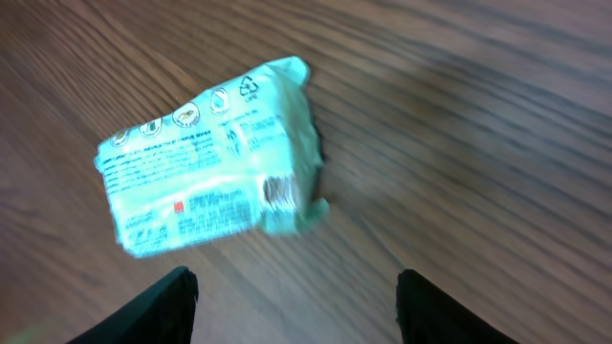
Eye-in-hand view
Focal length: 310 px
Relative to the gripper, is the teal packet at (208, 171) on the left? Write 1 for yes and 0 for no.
1
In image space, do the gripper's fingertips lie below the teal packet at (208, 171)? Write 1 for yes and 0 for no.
1.
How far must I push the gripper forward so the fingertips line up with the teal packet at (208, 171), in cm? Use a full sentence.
Along the tool axis, the teal packet at (208, 171) sits beyond the tool tip by 5.9 centimeters.
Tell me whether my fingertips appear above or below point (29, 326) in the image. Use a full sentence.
In the image, the fingertips are above point (29, 326).
